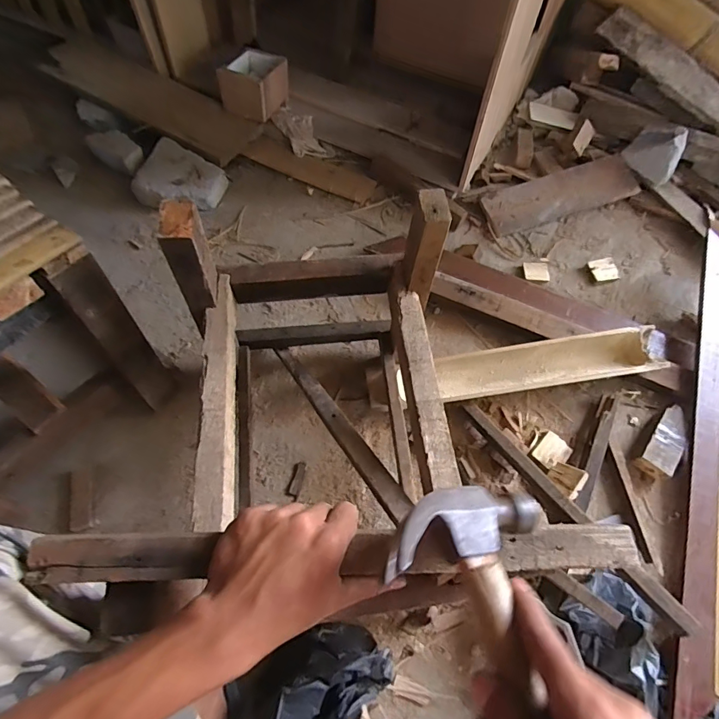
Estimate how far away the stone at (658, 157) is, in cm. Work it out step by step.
Endpoints: (685, 127), (638, 176)
True span ≈ 17.7 cm
Span in pixels = sqrt((685 - 638)^2 + (176 - 127)^2) = 68 px
Focal length ≈ 430 px
Depth = focal length * true span / span in pixels = 430 * 17.7 / 68 = 111.9 cm
